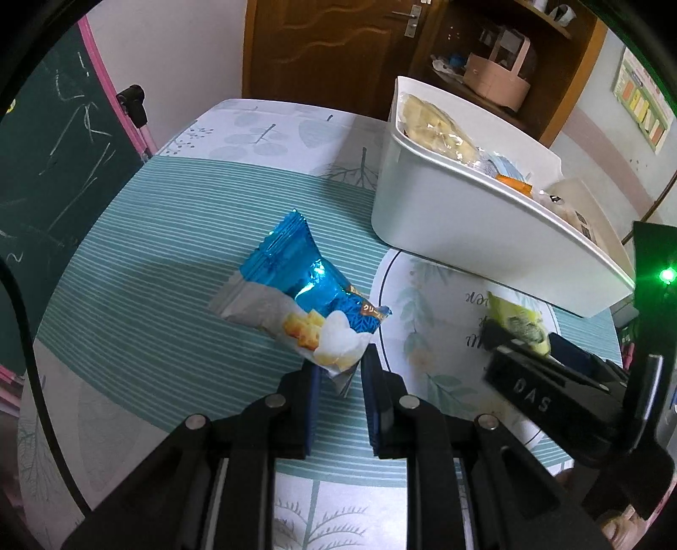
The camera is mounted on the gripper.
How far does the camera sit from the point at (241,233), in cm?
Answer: About 17.6 centimetres
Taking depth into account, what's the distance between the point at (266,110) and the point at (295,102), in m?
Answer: About 1.116 metres
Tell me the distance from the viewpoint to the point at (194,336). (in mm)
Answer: About 133 millimetres
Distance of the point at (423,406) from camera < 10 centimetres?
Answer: Yes
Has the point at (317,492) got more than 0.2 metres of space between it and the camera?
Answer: No
